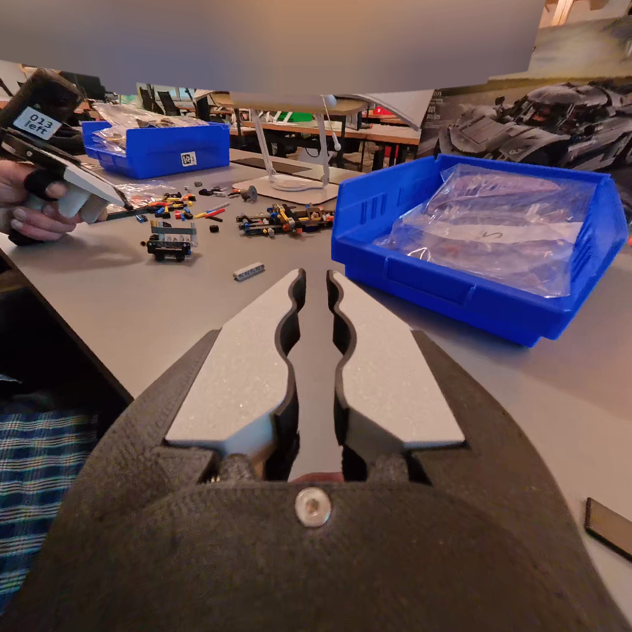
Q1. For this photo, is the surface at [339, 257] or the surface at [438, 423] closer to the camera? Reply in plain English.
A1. Between the surface at [339, 257] and the surface at [438, 423], the one more in the foreground is the surface at [438, 423].

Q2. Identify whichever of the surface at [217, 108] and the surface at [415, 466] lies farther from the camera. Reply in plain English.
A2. Ranking the surface at [217, 108] and the surface at [415, 466] by depth, the farther comes out as the surface at [217, 108].

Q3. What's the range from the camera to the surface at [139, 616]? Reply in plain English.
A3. The surface at [139, 616] is at a depth of 4.1 cm.

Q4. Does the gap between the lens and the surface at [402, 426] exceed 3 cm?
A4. Yep.

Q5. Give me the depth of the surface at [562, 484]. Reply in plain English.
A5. From the viewpoint of this photo, the surface at [562, 484] is 16.5 cm away.

